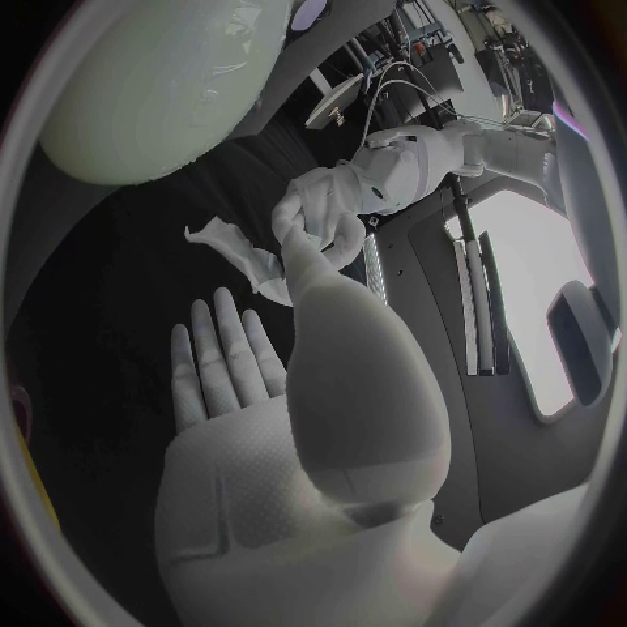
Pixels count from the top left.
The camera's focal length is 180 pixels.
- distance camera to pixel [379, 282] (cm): 196.7
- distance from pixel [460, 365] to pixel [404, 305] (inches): 29.5
